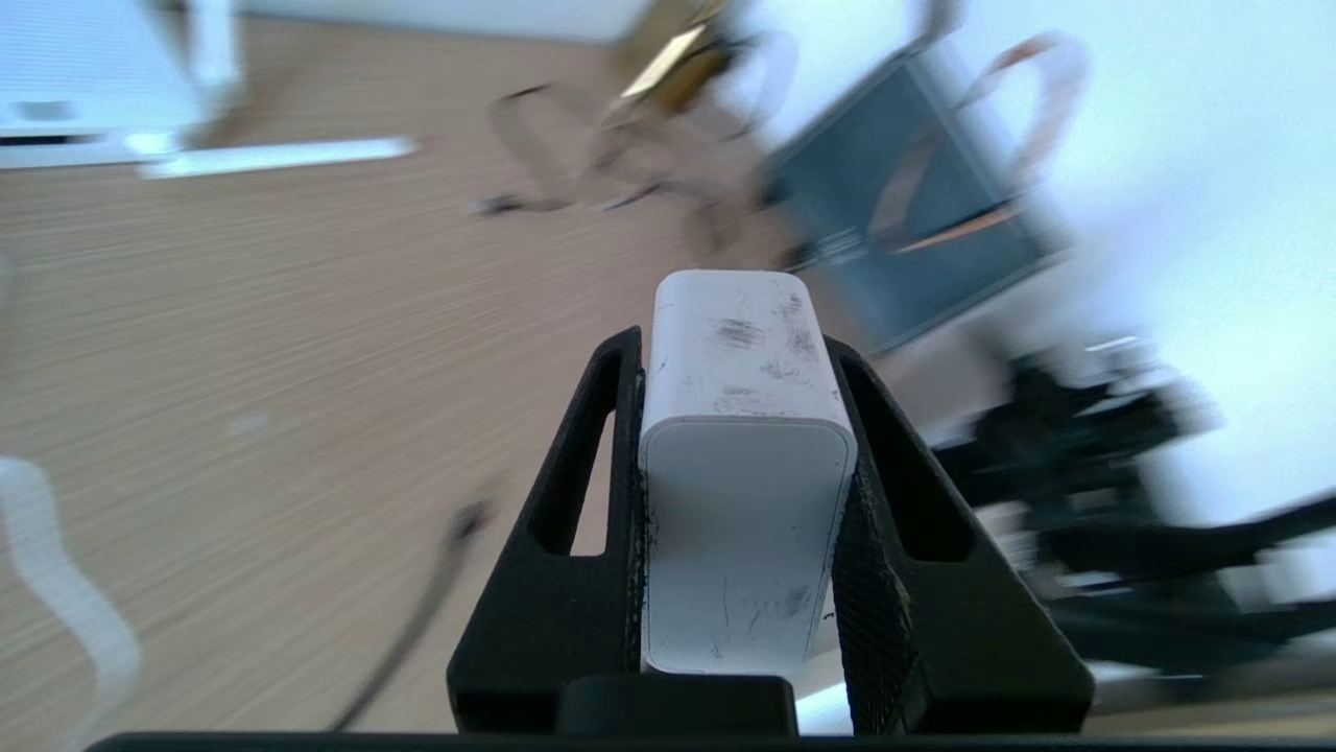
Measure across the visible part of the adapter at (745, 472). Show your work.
True size ~ 2.9 cm
Endpoints: (642, 469), (852, 476)
Size in the image = sqrt((852 - 642)**2 + (476 - 469)**2) = 210 px
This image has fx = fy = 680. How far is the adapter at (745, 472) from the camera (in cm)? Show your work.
Distance = focal length * true size / size in the image = 680 * 2.9 / 210 = 9.4 cm
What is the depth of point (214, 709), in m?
0.322
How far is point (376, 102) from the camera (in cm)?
59.3
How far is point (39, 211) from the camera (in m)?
0.374
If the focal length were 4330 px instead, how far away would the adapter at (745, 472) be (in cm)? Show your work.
Distance = focal length * true size / size in the image = 4330 * 2.9 / 210 = 59.8 cm
